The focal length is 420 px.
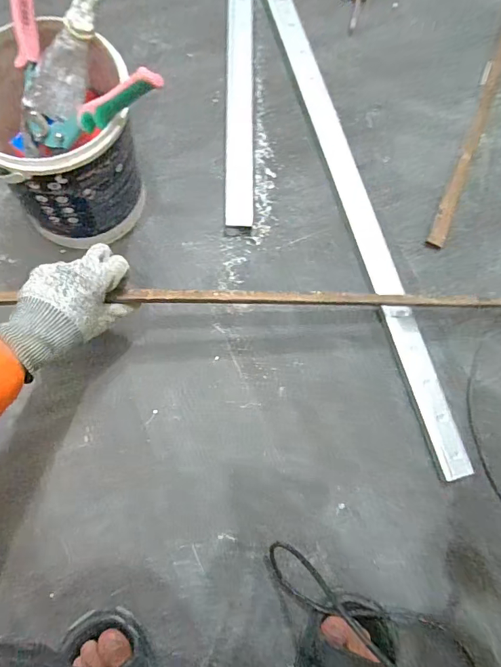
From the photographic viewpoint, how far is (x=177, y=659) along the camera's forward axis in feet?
1.591

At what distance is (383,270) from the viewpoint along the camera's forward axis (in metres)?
0.647

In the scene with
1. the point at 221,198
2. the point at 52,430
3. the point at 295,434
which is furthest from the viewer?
the point at 221,198

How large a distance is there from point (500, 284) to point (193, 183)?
19.69 inches

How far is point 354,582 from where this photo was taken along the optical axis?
546 mm

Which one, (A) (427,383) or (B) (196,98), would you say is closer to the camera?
(A) (427,383)

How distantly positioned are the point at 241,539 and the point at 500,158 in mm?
717

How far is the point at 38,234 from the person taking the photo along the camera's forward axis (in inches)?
23.80

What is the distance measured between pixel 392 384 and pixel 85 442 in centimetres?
43.5

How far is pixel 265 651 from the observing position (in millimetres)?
507

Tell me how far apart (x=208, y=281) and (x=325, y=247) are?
0.593ft

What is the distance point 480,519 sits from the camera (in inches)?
23.02

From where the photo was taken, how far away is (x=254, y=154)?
0.684 metres

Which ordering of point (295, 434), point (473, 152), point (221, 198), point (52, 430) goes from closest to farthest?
point (52, 430) < point (295, 434) < point (221, 198) < point (473, 152)

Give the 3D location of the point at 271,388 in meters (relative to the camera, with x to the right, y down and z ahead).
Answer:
(0.027, 0.080, 0.597)

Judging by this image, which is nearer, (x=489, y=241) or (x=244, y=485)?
(x=244, y=485)

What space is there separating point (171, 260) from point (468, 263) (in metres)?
0.461

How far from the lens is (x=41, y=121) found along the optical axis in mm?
470

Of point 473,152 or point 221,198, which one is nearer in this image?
point 221,198

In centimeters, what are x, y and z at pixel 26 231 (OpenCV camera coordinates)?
(-32.8, -14.6, 60.0)

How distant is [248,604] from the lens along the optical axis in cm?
52.0

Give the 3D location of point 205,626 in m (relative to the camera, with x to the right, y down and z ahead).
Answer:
(-0.059, 0.378, 0.506)

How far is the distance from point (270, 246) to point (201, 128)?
219mm
